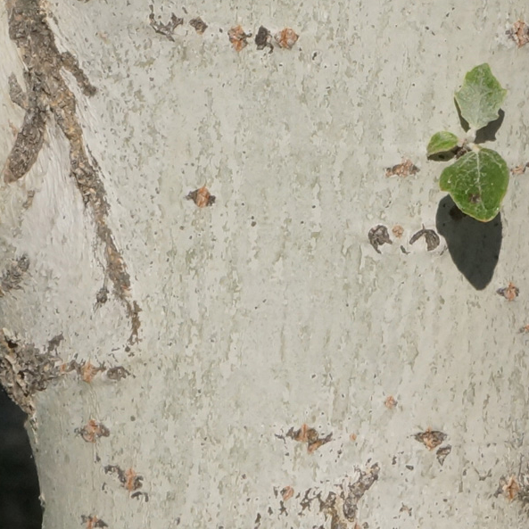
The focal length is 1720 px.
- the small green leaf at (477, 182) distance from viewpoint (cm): 73.7
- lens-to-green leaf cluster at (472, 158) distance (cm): 74.2
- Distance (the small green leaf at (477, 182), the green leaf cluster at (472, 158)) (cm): 1.2
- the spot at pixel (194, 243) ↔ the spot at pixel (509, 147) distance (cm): 14.6
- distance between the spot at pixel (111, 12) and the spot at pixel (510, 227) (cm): 20.4
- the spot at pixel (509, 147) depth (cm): 76.6
